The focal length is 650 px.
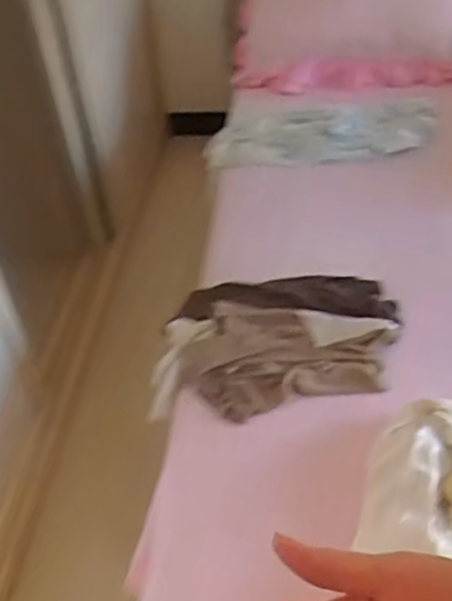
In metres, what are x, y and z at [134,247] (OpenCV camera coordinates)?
(-0.278, -0.160, 1.990)

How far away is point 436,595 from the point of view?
28.2 centimetres

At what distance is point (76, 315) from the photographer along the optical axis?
6.932 ft

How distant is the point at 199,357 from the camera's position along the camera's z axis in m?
1.132

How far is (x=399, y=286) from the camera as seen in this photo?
179.0cm

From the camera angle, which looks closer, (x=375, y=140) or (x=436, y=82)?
(x=375, y=140)

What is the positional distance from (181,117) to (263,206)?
769mm

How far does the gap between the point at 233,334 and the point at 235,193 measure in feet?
2.306

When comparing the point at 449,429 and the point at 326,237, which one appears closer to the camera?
the point at 449,429

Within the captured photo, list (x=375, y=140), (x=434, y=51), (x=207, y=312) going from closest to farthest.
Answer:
1. (x=207, y=312)
2. (x=375, y=140)
3. (x=434, y=51)

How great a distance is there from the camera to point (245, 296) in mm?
1225

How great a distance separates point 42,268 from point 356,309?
1159 millimetres

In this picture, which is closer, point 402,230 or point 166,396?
point 166,396

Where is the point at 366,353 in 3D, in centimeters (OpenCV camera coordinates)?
(24.4, 9.3, 113.4)

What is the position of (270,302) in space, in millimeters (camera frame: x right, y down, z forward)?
(81, 6, 1213)

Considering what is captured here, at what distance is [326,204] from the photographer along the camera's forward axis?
1.693 metres

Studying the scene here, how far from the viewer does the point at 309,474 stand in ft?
3.590

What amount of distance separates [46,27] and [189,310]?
2.490ft

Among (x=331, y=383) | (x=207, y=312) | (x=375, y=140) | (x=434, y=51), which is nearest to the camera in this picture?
(x=331, y=383)

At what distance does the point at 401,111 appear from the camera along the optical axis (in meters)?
1.704

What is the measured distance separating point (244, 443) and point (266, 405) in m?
0.079

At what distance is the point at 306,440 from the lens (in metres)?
1.083

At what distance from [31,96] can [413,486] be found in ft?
4.292
